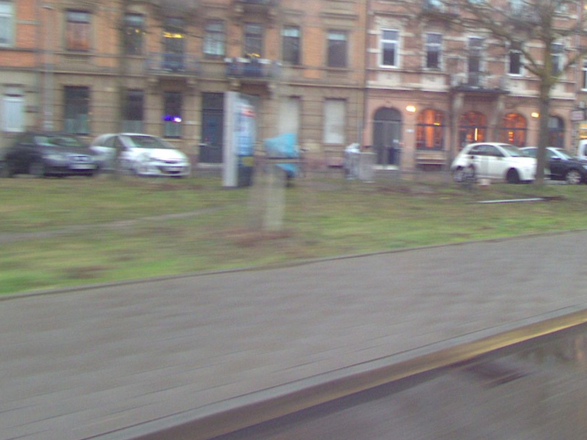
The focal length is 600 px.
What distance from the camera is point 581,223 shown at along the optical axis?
10.7 meters

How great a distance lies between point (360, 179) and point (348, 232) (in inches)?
380

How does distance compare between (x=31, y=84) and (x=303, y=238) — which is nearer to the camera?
(x=303, y=238)

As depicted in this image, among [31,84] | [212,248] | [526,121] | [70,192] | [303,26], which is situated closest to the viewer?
[212,248]

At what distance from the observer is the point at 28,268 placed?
21.7 ft

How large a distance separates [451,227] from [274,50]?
22392mm

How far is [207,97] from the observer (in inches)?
1198

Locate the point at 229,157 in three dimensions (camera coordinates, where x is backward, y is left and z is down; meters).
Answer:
(-15.15, 1.58, -1.52)

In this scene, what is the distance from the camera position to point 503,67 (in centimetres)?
3259

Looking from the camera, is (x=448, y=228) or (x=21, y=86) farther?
(x=21, y=86)

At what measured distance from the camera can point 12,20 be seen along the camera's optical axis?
28.5m

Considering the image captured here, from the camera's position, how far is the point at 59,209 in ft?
36.9

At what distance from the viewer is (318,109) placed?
31223mm

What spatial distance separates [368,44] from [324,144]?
5645 millimetres

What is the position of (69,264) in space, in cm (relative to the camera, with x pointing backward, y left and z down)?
(-677, 239, 45)

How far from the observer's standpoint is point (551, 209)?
42.5 feet

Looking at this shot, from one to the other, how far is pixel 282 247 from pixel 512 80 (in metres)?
28.9

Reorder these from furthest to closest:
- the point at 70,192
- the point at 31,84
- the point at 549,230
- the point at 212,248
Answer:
the point at 31,84, the point at 70,192, the point at 549,230, the point at 212,248

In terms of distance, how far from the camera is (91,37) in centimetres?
2905

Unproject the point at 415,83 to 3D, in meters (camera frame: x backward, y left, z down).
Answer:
(-31.86, -6.69, -7.20)

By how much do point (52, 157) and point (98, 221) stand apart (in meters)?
7.81

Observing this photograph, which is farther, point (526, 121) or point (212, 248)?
point (526, 121)

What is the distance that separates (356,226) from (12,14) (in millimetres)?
25228
